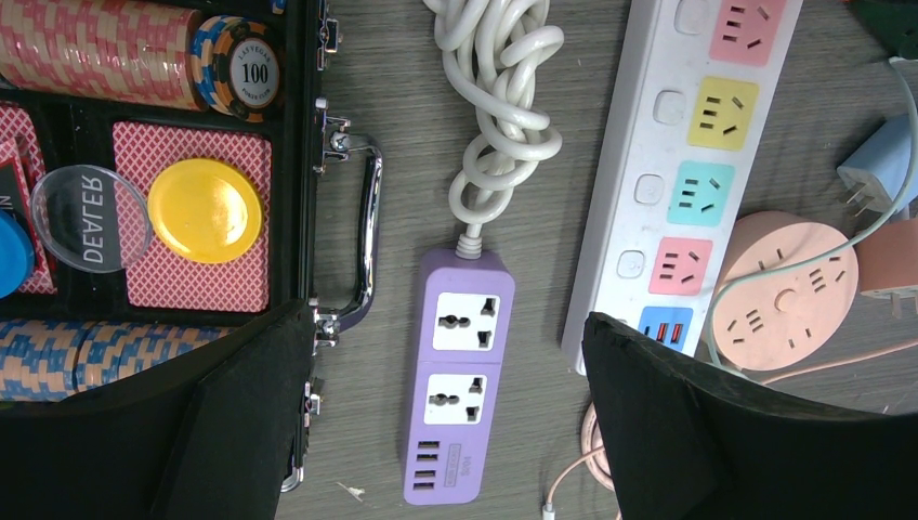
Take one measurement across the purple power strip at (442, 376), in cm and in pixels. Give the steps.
Actual size ≈ 4.9 cm
Endpoints: (413, 374), (497, 382)
Size in the image = √((497 - 413)² + (382 - 374)²) = 84 px
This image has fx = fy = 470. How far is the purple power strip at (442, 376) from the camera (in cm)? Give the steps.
Depth = focal length × actual size / size in the image = 470 × 4.9 / 84 = 27.4 cm
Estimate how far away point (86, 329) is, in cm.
21.9
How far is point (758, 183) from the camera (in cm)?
29.1
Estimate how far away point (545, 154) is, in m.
0.217
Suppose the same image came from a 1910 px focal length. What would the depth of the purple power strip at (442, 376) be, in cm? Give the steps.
Depth = focal length × actual size / size in the image = 1910 × 4.9 / 84 = 111.4 cm
